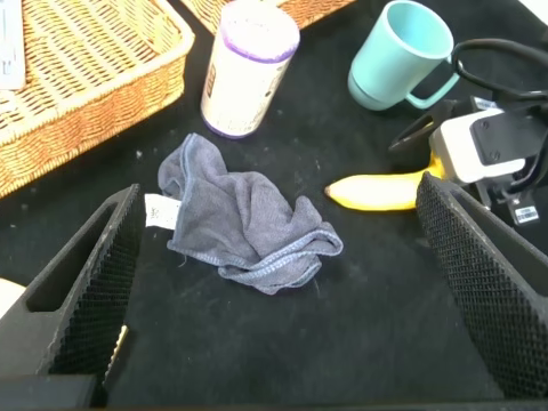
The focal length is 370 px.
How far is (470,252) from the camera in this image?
0.099 metres

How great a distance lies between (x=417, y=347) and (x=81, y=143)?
0.343 metres

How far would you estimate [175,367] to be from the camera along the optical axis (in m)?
0.268

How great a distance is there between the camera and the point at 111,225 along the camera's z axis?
97mm

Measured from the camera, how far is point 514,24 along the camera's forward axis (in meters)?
0.620

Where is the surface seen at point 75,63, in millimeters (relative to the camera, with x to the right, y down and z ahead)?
(-190, -136, 340)

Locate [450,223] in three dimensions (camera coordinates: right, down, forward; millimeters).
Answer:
(50, 5, 109)

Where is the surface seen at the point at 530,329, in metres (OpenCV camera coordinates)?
(0.052, 0.025, 0.078)

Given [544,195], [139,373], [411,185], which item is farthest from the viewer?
[544,195]

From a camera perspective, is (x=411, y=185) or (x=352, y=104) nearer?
(x=411, y=185)

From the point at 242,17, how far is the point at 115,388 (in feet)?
0.941

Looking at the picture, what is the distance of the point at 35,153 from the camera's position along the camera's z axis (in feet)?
0.887

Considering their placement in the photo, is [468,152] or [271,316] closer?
[468,152]

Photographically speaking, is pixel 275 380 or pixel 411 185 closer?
pixel 275 380

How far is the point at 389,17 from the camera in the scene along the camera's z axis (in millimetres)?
379

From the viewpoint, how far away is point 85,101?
264 millimetres

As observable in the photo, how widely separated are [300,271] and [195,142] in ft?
0.459

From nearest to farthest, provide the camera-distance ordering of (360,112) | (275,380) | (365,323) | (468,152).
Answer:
(468,152)
(275,380)
(365,323)
(360,112)

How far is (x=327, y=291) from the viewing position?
1.078 ft

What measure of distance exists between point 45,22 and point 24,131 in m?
0.178

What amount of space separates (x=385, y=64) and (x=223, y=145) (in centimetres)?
18.4

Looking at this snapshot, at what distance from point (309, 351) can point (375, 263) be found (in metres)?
0.108

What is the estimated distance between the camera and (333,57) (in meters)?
0.458
